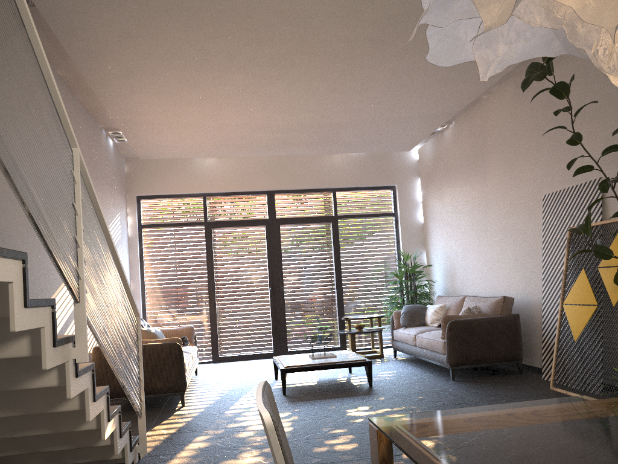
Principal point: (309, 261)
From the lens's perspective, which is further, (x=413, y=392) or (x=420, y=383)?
(x=420, y=383)

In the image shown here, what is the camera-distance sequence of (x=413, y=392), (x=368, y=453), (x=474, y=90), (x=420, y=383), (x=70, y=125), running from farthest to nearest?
(x=474, y=90), (x=420, y=383), (x=413, y=392), (x=368, y=453), (x=70, y=125)

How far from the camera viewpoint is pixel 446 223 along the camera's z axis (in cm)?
863

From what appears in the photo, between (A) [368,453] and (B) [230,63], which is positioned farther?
(B) [230,63]

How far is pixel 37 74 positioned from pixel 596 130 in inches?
191

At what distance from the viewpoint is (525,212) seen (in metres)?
6.35

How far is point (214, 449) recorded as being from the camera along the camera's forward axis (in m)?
4.03

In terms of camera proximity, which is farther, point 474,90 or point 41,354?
point 474,90

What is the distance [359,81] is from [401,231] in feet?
13.3

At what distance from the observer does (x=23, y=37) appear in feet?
6.27

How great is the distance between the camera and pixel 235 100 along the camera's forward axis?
6.30 meters

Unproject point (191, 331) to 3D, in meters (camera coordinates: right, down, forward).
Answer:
(-1.69, 1.01, 7.65)

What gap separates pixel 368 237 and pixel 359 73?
4.27m

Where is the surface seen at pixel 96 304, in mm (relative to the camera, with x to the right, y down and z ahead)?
(-1081, 217, 2717)

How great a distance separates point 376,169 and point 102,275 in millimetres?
7308

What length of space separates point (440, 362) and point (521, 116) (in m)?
3.06

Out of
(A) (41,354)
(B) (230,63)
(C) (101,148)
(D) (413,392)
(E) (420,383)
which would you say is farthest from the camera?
(C) (101,148)

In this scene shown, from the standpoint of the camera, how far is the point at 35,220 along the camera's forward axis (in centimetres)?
192

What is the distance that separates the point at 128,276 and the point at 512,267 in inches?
229

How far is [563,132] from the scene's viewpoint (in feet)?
18.2

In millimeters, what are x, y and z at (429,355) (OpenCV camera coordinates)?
(1504, 1175, 6678)

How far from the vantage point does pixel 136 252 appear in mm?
8900

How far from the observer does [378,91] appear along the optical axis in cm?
632
